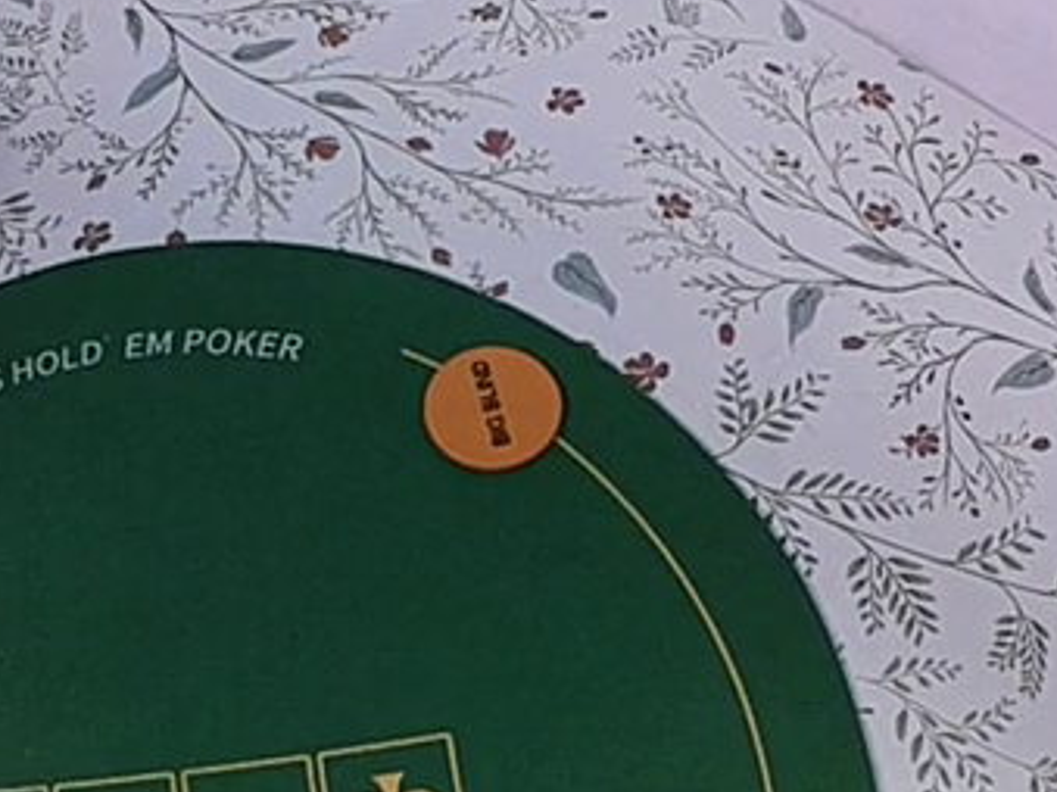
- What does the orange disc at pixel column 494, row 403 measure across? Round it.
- about 0.05 m
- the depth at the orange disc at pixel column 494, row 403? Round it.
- about 0.38 m
